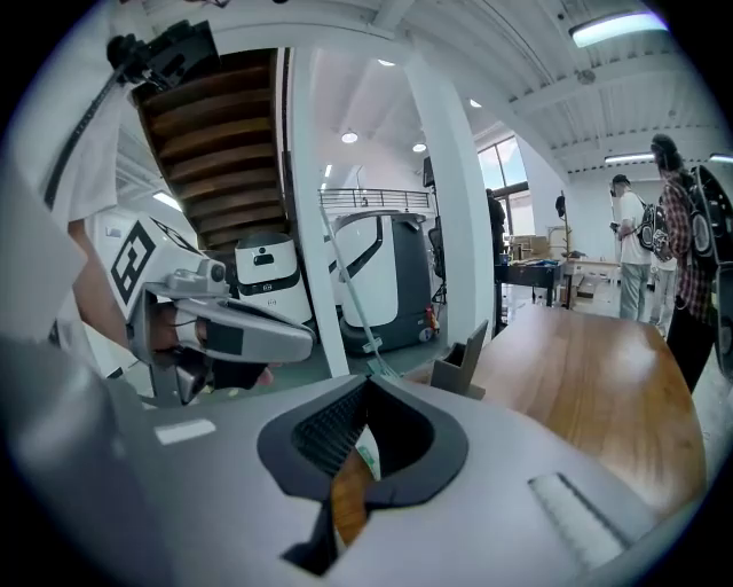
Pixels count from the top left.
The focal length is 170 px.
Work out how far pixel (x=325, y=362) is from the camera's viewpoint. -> 1.24 m
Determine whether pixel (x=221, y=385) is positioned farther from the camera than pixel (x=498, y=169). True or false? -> false
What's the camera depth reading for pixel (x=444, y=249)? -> 1.06 m
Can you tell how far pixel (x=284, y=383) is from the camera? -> 1.03 m
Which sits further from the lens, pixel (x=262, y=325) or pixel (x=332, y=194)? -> pixel (x=332, y=194)
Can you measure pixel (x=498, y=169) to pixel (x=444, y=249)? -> 6.20 m
